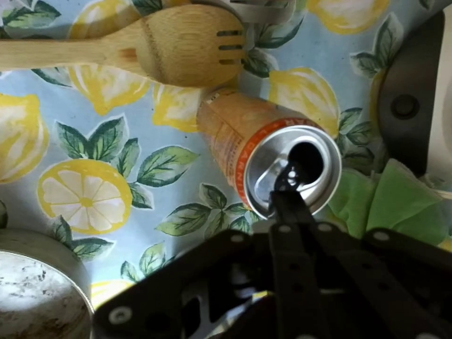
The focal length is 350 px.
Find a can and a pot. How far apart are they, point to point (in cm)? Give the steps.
Can: at (259, 135), depth ≈ 16.9 cm
Pot: at (6, 278), depth ≈ 31.8 cm
Gap in the image plane ≈ 24.7 cm
Depth gap = 31.8 - 16.9 = 14.9 cm
Total distance = sqrt(gap in the image plane^2 + depth gap^2) = sqrt(24.7^2 + 14.9^2) = 28.8 cm
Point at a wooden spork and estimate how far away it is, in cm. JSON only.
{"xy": [177, 47], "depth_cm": 28.0}
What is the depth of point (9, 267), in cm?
31.5
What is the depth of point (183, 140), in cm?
31.4
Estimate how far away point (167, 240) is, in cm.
34.7
